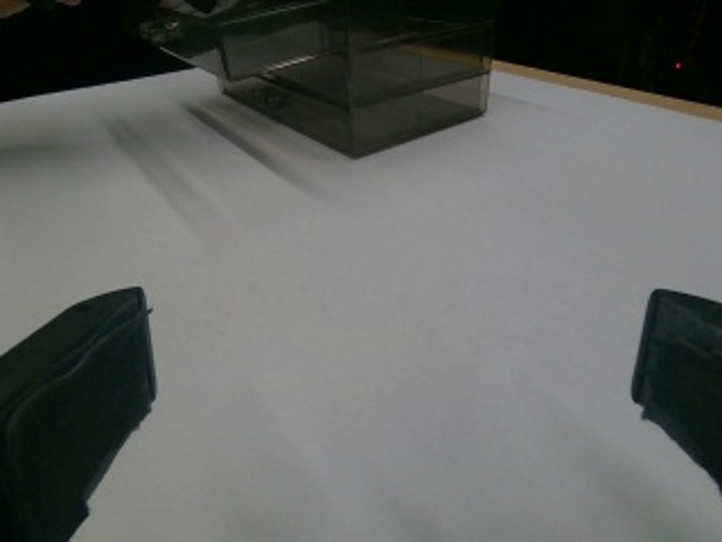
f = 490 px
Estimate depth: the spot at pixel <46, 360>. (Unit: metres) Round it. 0.06 metres
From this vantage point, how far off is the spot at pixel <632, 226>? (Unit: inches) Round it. 10 inches
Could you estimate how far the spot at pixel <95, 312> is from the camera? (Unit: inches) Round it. 3 inches
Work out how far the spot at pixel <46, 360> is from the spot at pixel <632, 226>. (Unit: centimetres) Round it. 27 centimetres
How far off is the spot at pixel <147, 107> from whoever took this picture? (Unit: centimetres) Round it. 47 centimetres
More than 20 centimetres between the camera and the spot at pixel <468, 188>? yes
